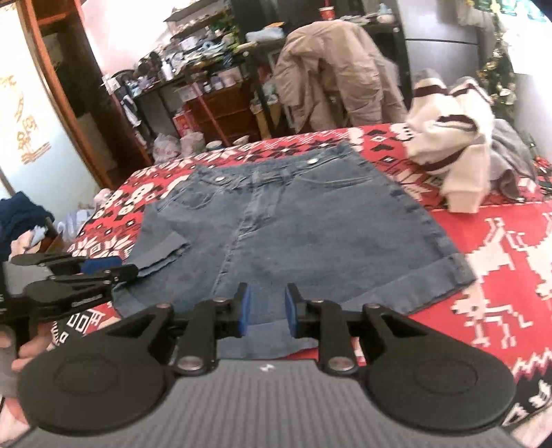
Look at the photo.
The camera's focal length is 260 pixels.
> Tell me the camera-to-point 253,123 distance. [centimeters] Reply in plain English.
180.1 cm or so.
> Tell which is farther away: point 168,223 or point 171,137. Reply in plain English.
My answer is point 171,137.
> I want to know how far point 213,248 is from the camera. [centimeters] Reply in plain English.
I'd estimate 32.7 cm.
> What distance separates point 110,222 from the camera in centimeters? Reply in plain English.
It's about 51.9 cm away.
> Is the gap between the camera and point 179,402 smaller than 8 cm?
Yes.
